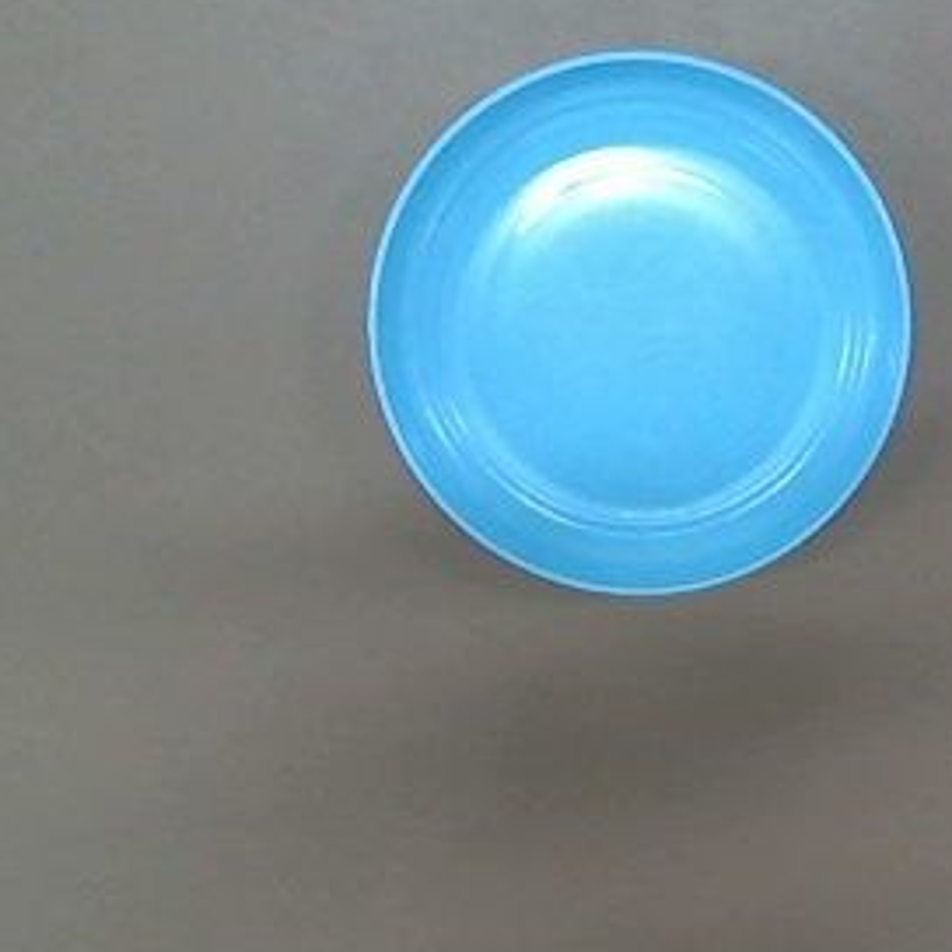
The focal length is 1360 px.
In reality, the blue plate is 0.198 metres wide.
From the lens, the blue plate is about 0.510 metres away.
